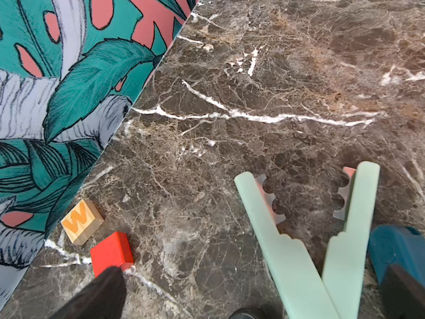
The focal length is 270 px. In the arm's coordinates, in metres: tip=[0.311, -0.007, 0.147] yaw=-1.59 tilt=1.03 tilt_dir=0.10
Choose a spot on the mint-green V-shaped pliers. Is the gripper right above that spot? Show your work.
Mint-green V-shaped pliers: at (289, 268)
Spot straight below the gripper: (281, 289)
Error right in the picture: about 0.006 m
Error up in the picture: about 0.013 m
Picture right, in the arm's axes = (cos(yaw), sin(yaw)) = (cos(-1.59), sin(-1.59)) = (-0.019, -1.000)
Picture up, in the arm's axes = (-sin(yaw), cos(yaw)) = (1.000, -0.019)
Move = error right * picture right + error up * picture up = 0.006 * (-0.019, -1.000) + 0.013 * (1.000, -0.019) = (0.013, -0.006) m
Goal = tip + move = (0.311, -0.007) + (0.013, -0.006) = (0.324, -0.013) m
Distance to move = sqrt(0.013^2 + (-0.006)^2) = 0.014 m
Lined up (within 0.02 m)? 0.014 < 0.02, so yes
